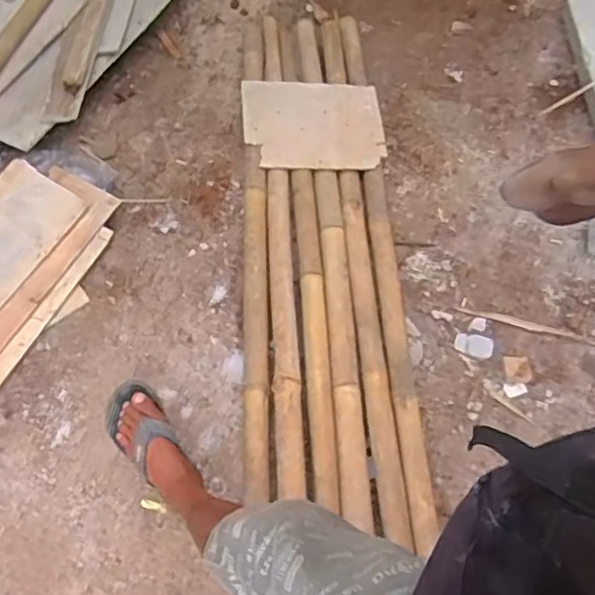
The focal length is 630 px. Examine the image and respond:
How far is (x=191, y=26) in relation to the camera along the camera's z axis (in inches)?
75.20

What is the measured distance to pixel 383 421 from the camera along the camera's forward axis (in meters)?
1.29

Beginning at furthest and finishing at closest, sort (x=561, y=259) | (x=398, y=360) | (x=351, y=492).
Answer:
(x=561, y=259) > (x=398, y=360) > (x=351, y=492)

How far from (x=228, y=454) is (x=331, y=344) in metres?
0.31

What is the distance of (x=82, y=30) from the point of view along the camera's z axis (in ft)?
5.36

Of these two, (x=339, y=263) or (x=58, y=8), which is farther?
(x=58, y=8)

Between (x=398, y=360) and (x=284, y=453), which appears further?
(x=398, y=360)

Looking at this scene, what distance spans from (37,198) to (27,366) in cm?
38.7

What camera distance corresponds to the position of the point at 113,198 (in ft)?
4.74

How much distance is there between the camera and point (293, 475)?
1.21 meters

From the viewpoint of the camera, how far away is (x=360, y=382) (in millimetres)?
1318

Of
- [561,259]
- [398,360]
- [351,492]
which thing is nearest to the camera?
[351,492]

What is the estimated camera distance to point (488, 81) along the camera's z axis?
1.86 metres

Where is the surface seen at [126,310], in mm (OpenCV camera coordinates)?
(-380, 25, 1364)

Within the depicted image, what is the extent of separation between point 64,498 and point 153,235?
60.1cm

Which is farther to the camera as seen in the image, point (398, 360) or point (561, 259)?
point (561, 259)

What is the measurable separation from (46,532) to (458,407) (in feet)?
2.85

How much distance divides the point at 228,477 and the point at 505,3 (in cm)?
176.0

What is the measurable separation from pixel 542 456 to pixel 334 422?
761 mm

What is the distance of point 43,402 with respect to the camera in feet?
4.10

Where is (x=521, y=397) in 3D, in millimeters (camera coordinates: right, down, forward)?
(490, 215, 1443)

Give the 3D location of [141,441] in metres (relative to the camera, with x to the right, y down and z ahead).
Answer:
(-0.282, 0.252, 1.119)

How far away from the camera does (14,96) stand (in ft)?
5.13
